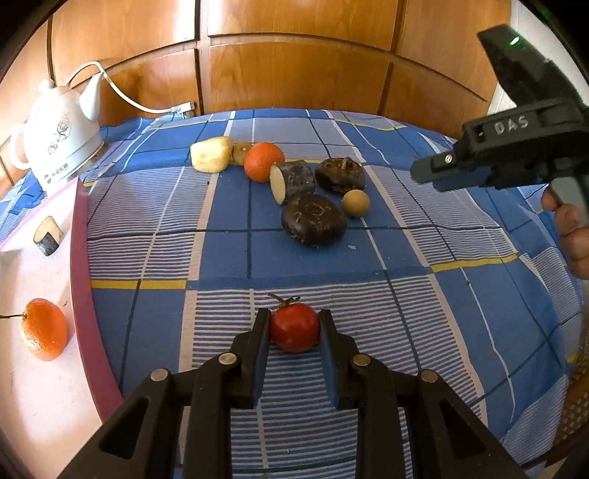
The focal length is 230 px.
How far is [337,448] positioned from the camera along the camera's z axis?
3.10 inches

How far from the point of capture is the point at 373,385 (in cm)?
6.1

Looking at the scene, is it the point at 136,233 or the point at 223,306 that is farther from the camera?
the point at 136,233

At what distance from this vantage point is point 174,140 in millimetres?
264

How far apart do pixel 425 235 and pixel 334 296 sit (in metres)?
0.114

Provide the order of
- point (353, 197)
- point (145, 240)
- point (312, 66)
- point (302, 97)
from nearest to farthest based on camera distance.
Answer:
point (145, 240) → point (353, 197) → point (312, 66) → point (302, 97)

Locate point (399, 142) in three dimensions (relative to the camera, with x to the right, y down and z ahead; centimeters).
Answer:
(18.3, -19.7, 32.1)

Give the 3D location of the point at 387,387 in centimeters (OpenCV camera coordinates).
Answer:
(3.0, 4.2, 5.9)

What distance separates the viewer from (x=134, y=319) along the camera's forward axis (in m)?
0.111

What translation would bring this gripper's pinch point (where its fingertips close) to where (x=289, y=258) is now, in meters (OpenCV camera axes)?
(-0.002, -0.034, 0.023)

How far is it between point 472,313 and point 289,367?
5.67 inches

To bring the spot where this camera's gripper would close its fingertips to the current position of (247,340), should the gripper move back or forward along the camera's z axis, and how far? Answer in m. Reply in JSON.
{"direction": "back", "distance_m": 0.040}

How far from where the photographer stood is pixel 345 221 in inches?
6.21

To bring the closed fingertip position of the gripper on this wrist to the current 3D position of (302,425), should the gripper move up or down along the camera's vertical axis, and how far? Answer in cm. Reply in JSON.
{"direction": "down", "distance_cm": 4.6}

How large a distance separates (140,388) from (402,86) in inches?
23.79

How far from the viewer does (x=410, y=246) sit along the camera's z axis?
0.172 metres

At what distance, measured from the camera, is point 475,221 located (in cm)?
21.0

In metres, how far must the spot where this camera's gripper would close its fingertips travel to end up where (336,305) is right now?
0.027

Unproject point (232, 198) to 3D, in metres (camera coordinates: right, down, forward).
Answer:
(-0.053, -0.051, 0.190)

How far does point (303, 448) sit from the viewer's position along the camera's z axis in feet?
0.257

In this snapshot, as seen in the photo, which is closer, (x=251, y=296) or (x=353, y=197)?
(x=251, y=296)

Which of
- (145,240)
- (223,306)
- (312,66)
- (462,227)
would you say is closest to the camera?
(223,306)

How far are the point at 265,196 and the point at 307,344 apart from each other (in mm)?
134

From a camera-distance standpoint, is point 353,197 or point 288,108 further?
point 288,108

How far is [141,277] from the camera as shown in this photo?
130mm

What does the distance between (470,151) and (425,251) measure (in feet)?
0.318

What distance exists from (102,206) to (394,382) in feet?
0.916
